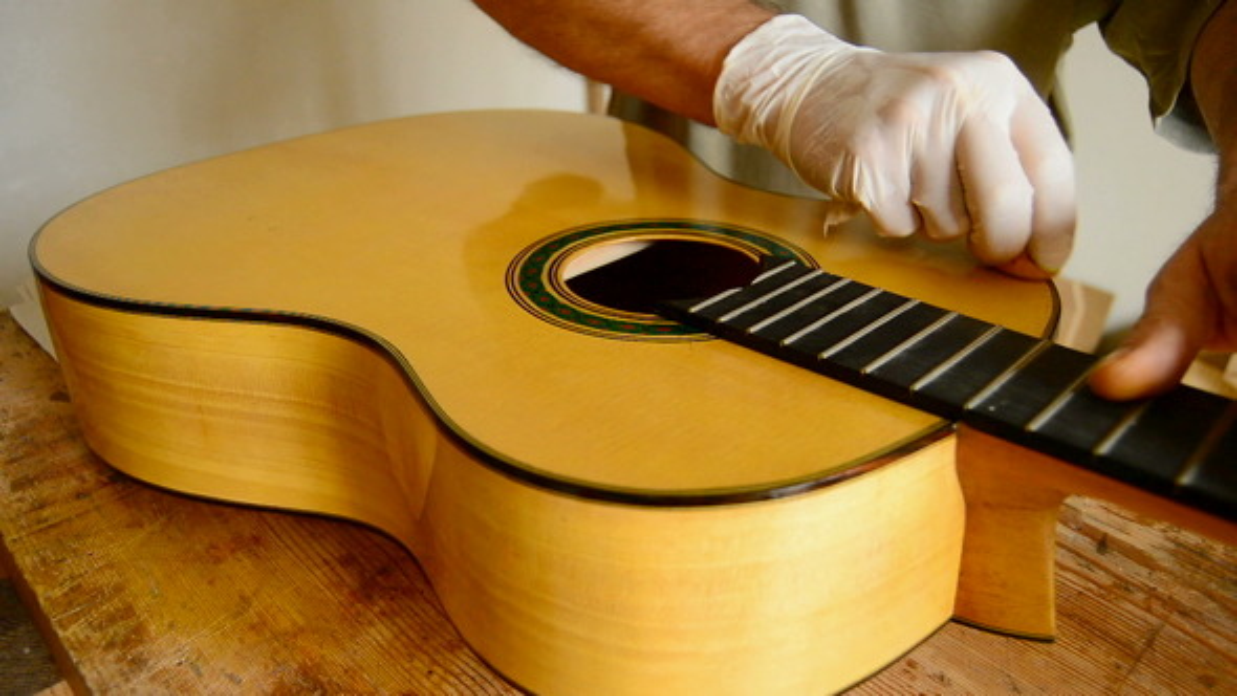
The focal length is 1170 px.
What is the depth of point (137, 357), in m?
0.460
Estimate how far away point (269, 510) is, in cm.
48.8
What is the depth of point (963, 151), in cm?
45.3
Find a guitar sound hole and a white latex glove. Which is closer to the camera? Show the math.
Guitar sound hole: at (665, 275), depth ≈ 54.9 cm
White latex glove: at (906, 137), depth ≈ 45.5 cm
Depths: 45.5 < 54.9
Closer: white latex glove
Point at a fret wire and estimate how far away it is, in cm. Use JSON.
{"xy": [799, 305], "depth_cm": 43.8}
